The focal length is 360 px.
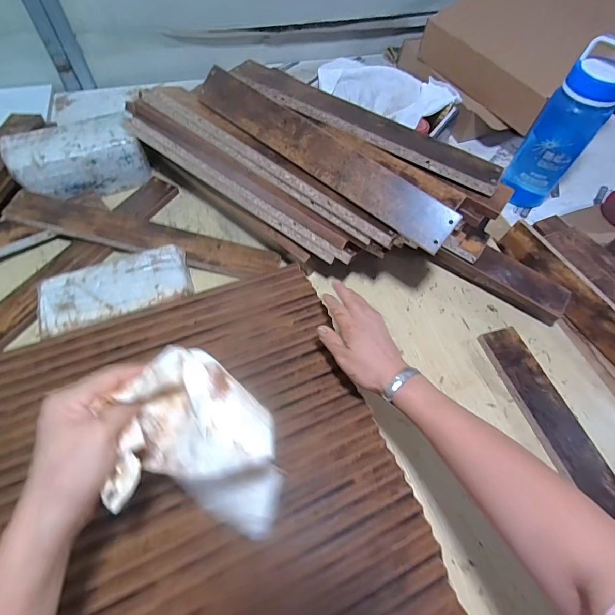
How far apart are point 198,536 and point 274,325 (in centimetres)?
26.7

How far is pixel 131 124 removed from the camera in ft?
2.167

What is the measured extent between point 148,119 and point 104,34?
1.300ft

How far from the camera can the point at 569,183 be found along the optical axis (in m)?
0.880

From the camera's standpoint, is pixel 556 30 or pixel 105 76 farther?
pixel 105 76

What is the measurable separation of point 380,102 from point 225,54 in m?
0.484

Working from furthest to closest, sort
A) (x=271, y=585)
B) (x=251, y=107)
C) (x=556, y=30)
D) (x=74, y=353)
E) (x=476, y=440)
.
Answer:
(x=556, y=30) > (x=251, y=107) > (x=74, y=353) > (x=271, y=585) > (x=476, y=440)

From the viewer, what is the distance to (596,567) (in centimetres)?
25.1

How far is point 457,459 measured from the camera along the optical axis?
33.9 centimetres

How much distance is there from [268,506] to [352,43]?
4.009 ft

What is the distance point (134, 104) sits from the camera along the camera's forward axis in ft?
2.087

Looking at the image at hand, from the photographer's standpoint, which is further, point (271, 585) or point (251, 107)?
point (251, 107)

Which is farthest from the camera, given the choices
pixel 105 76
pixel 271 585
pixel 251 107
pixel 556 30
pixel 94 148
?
pixel 105 76

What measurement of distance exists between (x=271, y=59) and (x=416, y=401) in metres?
1.044

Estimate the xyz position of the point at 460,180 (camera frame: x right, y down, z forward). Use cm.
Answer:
(22.8, -19.0, 54.4)

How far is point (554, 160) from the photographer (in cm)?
70.2

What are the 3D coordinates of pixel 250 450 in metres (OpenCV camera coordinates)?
(-0.045, 0.115, 0.292)

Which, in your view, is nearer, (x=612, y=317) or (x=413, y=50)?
(x=612, y=317)

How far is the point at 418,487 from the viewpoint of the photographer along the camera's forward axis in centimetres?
47.5

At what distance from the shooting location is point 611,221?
0.786 meters

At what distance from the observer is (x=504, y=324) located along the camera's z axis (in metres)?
0.614

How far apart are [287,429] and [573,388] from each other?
17.91 inches

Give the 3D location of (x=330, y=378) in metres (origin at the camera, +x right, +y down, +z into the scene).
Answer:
(0.030, 0.093, 0.482)
